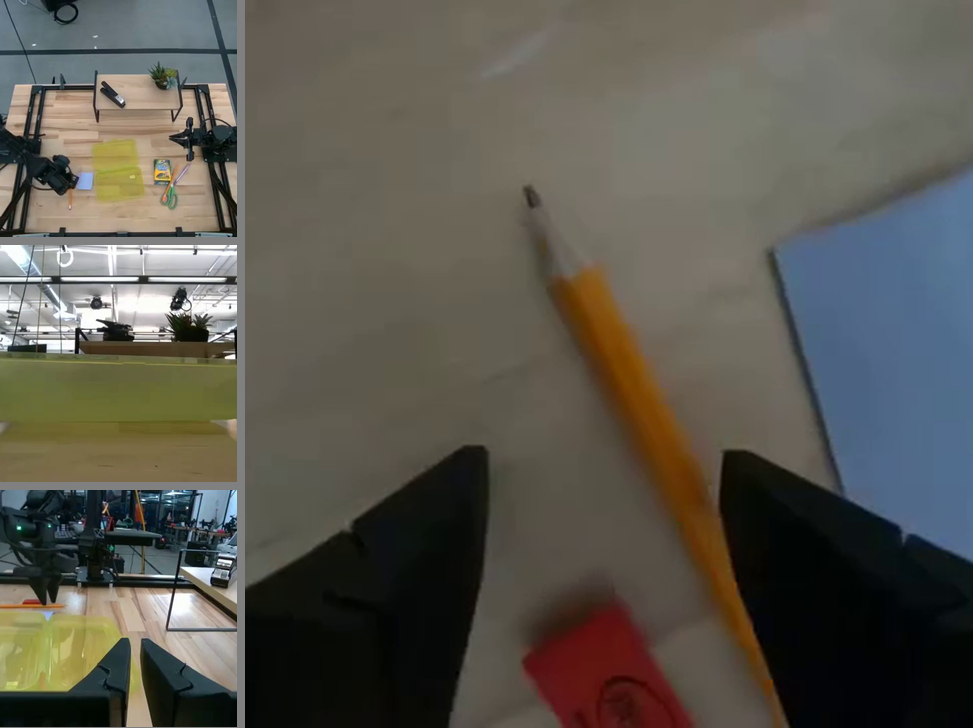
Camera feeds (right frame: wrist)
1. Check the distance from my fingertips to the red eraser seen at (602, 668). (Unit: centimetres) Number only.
3.3
